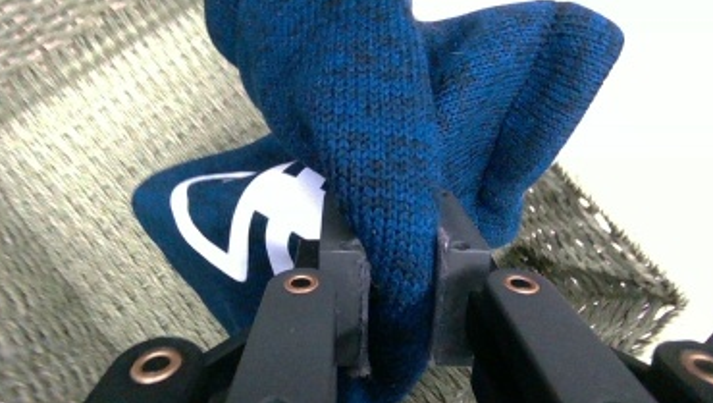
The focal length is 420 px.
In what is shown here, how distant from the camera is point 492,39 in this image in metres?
0.109

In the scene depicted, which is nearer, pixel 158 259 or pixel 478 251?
pixel 478 251

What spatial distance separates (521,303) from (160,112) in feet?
0.988

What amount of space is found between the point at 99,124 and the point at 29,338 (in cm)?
15.4

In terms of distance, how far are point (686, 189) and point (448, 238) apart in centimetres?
33.9

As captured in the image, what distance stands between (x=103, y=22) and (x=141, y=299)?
0.214 m

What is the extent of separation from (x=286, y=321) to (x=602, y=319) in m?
0.216

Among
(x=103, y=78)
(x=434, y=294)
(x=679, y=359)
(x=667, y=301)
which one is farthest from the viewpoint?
(x=103, y=78)

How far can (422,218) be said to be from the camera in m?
0.083

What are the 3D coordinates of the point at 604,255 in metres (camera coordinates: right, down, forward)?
(0.124, 0.027, 0.212)

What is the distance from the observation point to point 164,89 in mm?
306

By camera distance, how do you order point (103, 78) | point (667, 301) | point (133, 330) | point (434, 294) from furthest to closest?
point (103, 78) > point (133, 330) > point (667, 301) > point (434, 294)

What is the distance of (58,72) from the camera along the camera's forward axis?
30.2 cm

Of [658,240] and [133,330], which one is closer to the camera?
[133,330]

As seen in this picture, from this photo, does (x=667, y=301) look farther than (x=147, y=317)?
No

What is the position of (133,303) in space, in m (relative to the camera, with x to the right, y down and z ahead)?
(-0.149, 0.068, 0.276)

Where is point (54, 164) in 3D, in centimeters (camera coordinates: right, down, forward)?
(-21.5, -2.6, 28.9)

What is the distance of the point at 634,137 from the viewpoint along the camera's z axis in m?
0.330

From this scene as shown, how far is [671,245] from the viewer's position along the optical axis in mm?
315

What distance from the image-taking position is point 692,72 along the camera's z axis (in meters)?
0.346

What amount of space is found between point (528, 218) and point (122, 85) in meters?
0.298

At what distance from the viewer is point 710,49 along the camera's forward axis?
13.84 inches

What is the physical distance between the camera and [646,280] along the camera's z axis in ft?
0.637
